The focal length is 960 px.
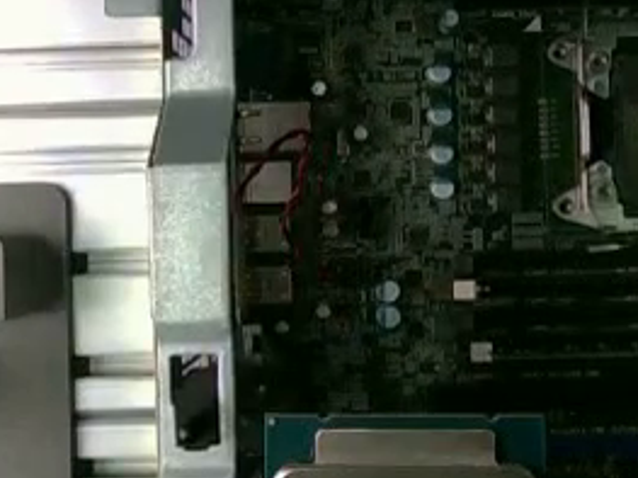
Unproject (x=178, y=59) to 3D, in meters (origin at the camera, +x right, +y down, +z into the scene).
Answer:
(-0.031, -0.040, 0.215)

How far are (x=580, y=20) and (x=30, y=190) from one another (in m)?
0.214

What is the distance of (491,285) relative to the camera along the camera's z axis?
1.121 ft

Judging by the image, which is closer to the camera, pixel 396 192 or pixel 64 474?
pixel 396 192

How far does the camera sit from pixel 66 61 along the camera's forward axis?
37.2 centimetres

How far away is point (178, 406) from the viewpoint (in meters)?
0.201

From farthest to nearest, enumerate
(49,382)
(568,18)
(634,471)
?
(49,382) > (568,18) > (634,471)

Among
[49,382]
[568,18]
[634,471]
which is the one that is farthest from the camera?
[49,382]

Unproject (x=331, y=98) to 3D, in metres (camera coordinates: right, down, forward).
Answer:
(0.005, -0.051, 0.346)

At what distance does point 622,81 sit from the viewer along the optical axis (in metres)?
0.339

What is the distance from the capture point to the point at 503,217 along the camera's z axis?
34.4 centimetres

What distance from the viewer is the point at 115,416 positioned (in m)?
0.373

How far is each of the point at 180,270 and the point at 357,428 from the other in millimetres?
60

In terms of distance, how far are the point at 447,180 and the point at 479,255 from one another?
0.098 ft

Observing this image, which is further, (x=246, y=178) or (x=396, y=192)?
(x=396, y=192)

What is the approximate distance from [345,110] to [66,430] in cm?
16.0

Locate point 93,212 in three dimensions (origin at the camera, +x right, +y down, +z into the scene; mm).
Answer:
(-86, -10, 372)

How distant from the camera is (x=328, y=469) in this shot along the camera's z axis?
0.502 feet

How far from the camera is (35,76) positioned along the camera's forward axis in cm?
37.2

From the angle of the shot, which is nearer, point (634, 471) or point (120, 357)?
point (634, 471)

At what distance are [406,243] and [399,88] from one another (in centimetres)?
5.6

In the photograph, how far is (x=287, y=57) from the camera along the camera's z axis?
347 millimetres

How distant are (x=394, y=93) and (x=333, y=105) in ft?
0.073
